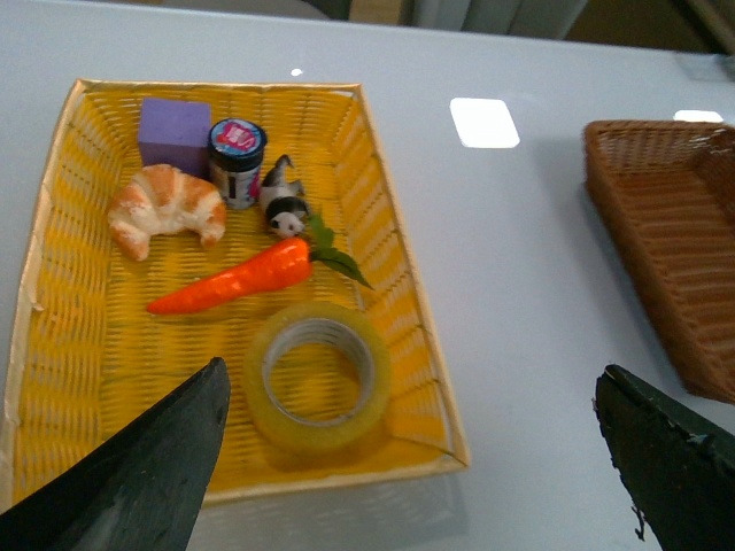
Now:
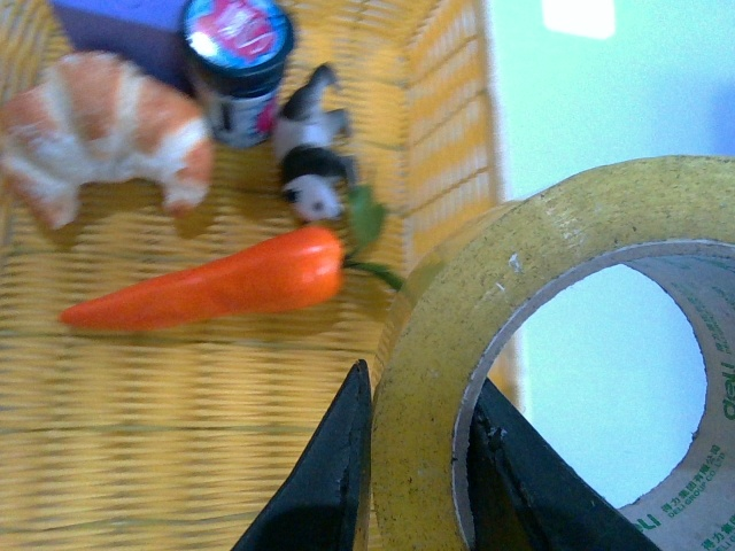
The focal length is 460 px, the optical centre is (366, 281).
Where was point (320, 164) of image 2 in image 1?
[289, 206]
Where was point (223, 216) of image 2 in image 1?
[234, 248]
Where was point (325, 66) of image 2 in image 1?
[284, 155]
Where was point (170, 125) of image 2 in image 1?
[203, 194]
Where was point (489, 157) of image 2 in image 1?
[384, 186]
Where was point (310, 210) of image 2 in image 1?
[288, 230]
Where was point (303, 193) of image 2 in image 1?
[282, 222]
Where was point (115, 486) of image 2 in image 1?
hidden
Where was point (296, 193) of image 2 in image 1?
[278, 222]
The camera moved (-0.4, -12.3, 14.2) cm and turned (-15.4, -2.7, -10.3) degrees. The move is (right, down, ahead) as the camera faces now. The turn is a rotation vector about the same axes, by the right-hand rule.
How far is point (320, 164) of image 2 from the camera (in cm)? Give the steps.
Same point in image 1: (289, 206)
Lens distortion: small
With the camera's turn undone = (289, 206) rotated by (15.4, 2.7, 10.3) degrees = (333, 59)
Parallax in y = 59 - 164 = -105 px
Pixels from centre = 59 - 281 = -222 px
Depth = (focal length * move down - pixels from centre * move ahead) / parallax = (460 * (-12.3) - (-222) * 14.2) / (-105) = (-5658 - (-3152.4)) / (-105) = -2505.6 / (-105) = 23.9 cm
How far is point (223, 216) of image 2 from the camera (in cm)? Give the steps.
Same point in image 1: (234, 248)
Lens distortion: small
With the camera's turn undone = (234, 248) rotated by (15.4, 2.7, 10.3) degrees = (269, 97)
Parallax in y = 97 - 216 = -119 px
Pixels from centre = 97 - 281 = -184 px
Depth = (focal length * move down - pixels from centre * move ahead) / parallax = (460 * (-12.3) - (-184) * 14.2) / (-119) = (-5658 - (-2612.8)) / (-119) = -3045.2 / (-119) = 25.6 cm
